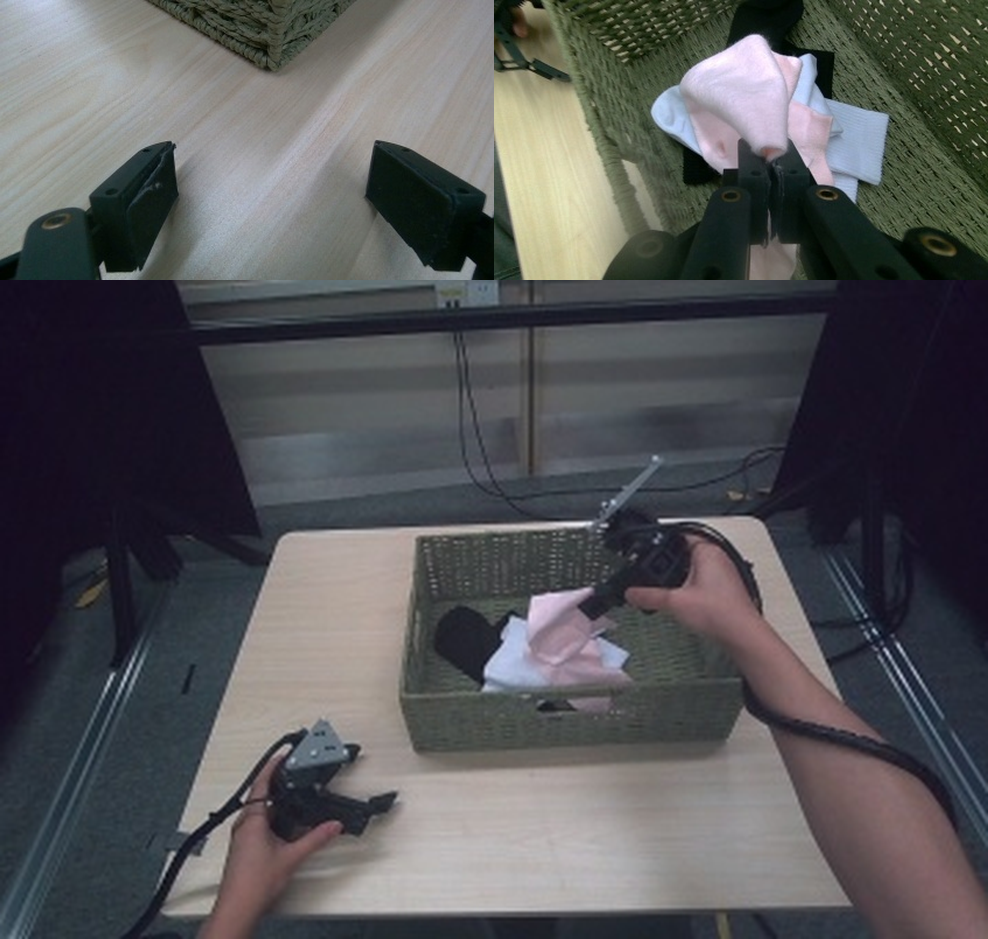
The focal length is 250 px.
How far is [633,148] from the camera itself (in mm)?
196

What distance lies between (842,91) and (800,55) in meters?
0.06

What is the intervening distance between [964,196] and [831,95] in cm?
14.6

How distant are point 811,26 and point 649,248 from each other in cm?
29.0

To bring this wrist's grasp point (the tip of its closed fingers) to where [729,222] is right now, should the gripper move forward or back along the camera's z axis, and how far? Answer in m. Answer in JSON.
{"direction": "back", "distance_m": 0.051}

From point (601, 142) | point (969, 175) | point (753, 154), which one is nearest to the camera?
point (753, 154)

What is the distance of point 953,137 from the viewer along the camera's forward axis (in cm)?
23.0

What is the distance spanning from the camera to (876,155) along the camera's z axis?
226 mm

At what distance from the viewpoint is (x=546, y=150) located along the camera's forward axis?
0.30m

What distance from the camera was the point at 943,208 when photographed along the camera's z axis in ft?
0.72

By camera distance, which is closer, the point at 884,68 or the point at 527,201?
the point at 884,68

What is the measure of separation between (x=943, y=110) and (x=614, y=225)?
1.101ft

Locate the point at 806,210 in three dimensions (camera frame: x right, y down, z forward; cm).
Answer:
(1.9, 2.0, 7.2)

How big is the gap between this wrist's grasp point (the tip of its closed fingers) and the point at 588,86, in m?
0.14

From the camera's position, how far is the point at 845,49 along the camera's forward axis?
0.27 meters

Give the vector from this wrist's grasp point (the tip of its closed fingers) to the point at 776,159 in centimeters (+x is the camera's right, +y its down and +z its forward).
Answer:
(0.4, 0.0, -2.3)

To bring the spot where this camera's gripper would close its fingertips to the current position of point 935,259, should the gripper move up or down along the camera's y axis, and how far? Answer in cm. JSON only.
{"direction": "down", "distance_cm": 1.8}

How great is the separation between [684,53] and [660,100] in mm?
81

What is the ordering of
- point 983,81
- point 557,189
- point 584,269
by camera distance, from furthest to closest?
point 557,189 → point 584,269 → point 983,81

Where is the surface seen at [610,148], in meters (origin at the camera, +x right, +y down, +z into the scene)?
(-0.082, 0.006, 0.159)

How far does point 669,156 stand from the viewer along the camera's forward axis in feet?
0.87

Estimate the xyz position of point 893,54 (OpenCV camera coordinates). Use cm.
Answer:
(15.0, -8.3, 24.5)

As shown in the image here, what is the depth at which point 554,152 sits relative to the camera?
0.29 meters

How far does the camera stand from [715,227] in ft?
0.20

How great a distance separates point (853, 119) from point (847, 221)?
200 mm

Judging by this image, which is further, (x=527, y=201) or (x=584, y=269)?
(x=527, y=201)
